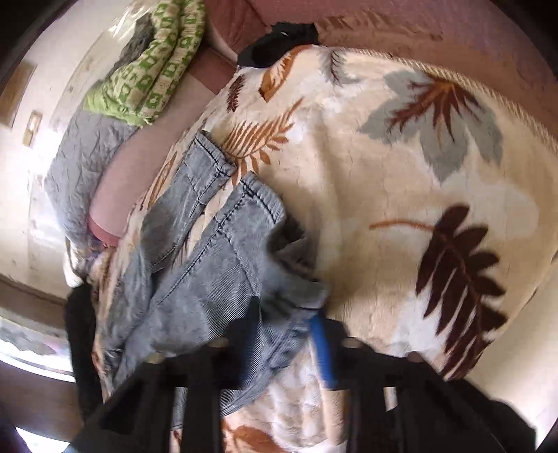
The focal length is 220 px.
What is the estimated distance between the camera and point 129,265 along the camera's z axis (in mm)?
410

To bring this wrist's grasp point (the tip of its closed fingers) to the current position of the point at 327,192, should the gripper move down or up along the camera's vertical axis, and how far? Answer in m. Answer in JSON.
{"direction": "up", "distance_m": 0.075}

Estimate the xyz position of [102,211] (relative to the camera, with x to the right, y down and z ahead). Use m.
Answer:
(-0.654, -0.121, 0.565)

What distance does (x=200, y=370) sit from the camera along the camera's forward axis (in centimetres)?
6.1

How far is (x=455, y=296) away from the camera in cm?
8.8

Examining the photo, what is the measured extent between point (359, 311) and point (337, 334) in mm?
38

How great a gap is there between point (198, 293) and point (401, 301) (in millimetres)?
187

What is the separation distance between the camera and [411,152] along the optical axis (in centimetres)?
12.2

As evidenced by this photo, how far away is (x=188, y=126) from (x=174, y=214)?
37.8 centimetres

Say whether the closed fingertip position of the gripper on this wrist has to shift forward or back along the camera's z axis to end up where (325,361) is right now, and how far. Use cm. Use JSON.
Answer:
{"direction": "back", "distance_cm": 5.2}

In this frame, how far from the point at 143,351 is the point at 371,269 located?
1.172 feet

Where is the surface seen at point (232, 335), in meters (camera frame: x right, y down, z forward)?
(-0.022, 0.039, 0.085)

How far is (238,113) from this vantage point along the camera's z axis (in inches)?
12.00

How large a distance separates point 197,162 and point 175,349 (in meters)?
0.26

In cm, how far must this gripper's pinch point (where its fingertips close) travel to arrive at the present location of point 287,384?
6.4

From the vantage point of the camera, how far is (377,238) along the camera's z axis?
125 millimetres

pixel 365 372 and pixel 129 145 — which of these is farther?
pixel 129 145

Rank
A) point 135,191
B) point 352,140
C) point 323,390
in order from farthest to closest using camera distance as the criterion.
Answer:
point 135,191
point 352,140
point 323,390

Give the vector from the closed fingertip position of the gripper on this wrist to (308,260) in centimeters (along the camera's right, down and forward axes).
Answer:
(1.6, -2.6, 1.9)

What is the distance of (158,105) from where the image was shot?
1.324ft

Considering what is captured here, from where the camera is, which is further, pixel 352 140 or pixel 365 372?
pixel 352 140

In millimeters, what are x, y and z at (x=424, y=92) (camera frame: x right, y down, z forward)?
(124, -134, 120)

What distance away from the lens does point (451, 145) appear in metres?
0.10

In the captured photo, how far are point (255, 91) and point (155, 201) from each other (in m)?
0.33

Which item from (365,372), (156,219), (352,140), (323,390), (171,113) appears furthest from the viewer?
(171,113)

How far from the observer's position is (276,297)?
0.12 metres
